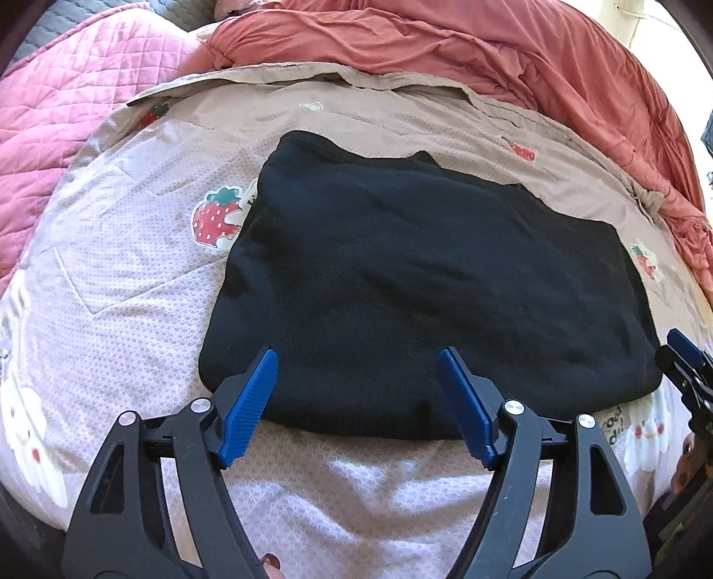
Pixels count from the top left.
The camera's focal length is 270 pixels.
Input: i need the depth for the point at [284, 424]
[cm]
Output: 11.5 cm
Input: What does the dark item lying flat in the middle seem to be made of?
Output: It seems to be made of soft fabric.
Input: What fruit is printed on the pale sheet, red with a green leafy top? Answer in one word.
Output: Strawberry
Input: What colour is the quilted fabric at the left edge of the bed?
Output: Light pink
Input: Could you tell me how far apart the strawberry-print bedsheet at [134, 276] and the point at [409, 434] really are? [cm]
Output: 21.6 cm
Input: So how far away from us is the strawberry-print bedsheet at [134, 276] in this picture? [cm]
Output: 16.1 cm
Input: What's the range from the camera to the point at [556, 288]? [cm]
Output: 17.1 cm
